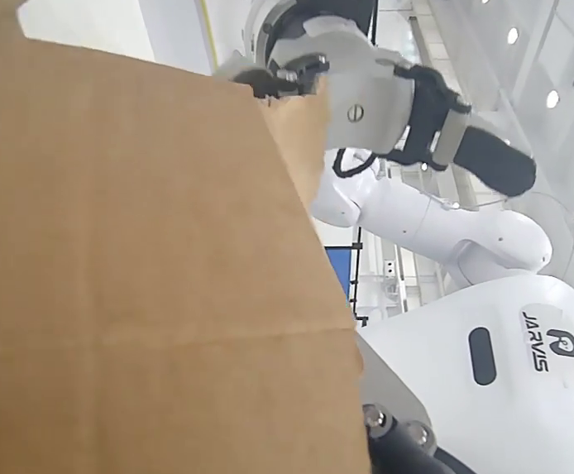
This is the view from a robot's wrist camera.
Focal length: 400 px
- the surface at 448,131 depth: 20 centimetres
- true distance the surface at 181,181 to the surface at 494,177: 16 centimetres
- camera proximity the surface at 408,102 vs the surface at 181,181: the surface at 181,181
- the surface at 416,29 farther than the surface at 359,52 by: 652 centimetres
